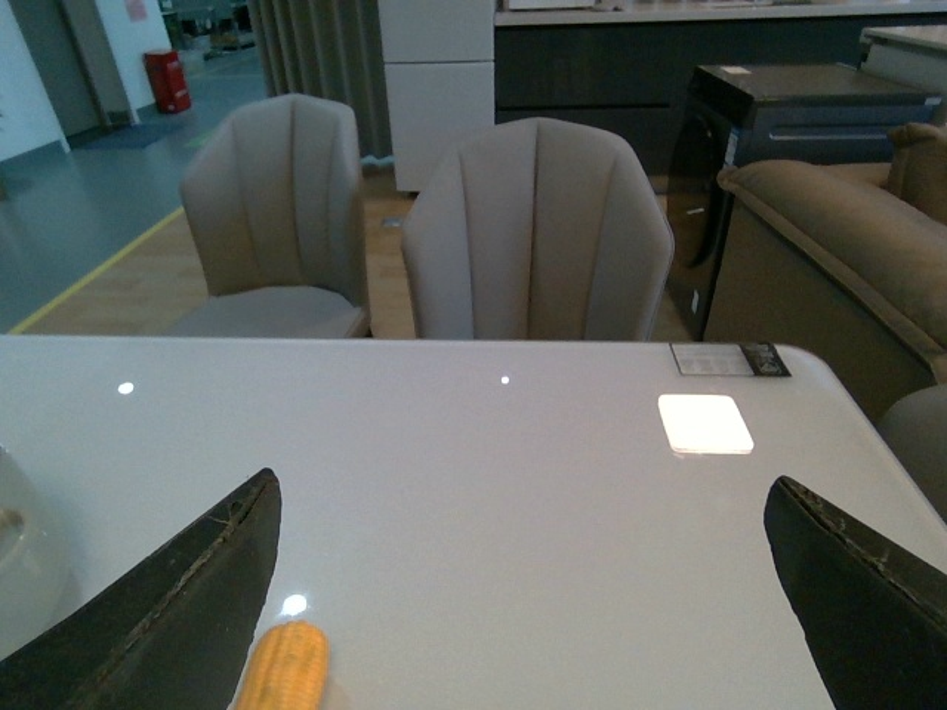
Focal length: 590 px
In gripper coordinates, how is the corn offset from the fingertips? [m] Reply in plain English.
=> 0.127 m left, 0.287 m down and 0.141 m forward in the gripper frame.
